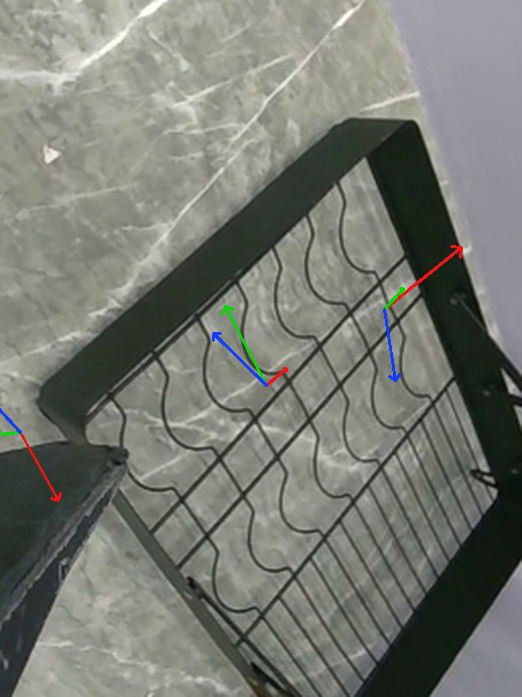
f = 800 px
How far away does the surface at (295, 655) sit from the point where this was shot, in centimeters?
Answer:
62.2 cm
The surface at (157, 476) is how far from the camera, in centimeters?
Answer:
50.7 cm
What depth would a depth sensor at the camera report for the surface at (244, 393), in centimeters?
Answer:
53.1 cm
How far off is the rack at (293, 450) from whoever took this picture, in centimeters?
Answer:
57.1 cm
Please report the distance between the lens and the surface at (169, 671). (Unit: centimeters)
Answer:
56.6 cm
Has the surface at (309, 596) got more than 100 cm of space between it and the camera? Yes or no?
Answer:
No
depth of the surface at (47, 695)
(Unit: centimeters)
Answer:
50.4 cm
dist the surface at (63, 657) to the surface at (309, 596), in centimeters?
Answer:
19.2 cm
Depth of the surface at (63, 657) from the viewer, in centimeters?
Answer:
50.5 cm
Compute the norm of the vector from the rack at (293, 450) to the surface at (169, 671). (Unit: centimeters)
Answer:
17.0 cm
